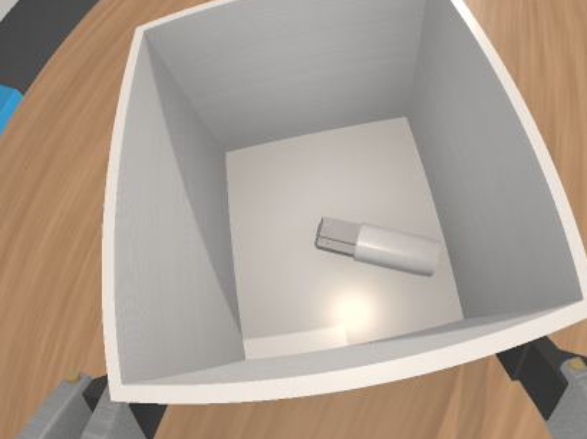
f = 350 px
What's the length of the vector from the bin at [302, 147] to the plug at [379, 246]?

6.0 centimetres

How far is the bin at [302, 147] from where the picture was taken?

15.3 centimetres

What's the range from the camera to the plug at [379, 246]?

11.9 centimetres

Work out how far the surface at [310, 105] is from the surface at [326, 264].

6.4 centimetres

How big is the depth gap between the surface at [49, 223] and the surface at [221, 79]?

5.9 centimetres

